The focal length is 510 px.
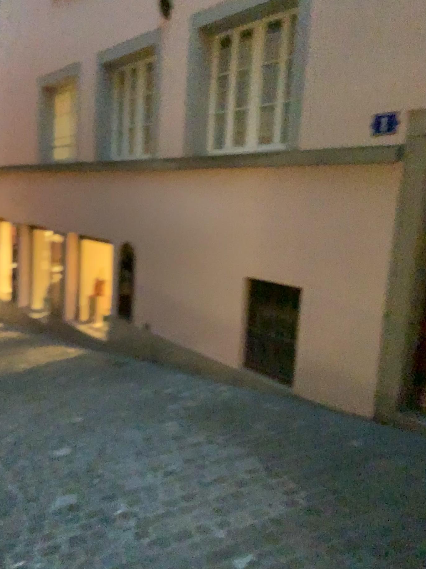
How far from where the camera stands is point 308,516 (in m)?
2.54

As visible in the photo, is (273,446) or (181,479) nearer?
(181,479)

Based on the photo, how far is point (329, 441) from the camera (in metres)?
3.53

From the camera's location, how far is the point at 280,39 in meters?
4.73

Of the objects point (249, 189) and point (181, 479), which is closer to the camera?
point (181, 479)

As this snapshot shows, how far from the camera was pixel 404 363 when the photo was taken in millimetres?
3877

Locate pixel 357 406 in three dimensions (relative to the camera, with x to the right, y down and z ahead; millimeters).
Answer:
(1144, 962, 4007)

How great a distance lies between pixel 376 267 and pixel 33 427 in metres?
2.93

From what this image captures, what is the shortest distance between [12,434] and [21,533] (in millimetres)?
1509

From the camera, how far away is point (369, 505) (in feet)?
8.69

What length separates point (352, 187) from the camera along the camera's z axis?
3983 mm

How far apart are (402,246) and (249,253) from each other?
1.59 m

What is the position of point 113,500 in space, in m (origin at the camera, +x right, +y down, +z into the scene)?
(-0.54, 1.16, 2.73)

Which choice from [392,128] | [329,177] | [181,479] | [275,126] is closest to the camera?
[181,479]

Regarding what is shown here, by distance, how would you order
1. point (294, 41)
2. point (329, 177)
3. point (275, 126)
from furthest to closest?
1. point (275, 126)
2. point (294, 41)
3. point (329, 177)

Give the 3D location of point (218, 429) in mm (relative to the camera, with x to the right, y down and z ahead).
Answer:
(45, 1090, 3809)

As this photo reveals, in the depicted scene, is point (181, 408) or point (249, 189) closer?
point (181, 408)

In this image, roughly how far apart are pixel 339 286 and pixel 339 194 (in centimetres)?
74

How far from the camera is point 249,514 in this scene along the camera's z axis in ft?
8.42

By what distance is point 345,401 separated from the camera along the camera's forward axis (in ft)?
13.4

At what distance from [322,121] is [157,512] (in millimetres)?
3195

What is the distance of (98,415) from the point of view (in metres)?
4.19

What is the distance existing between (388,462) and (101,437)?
1983mm
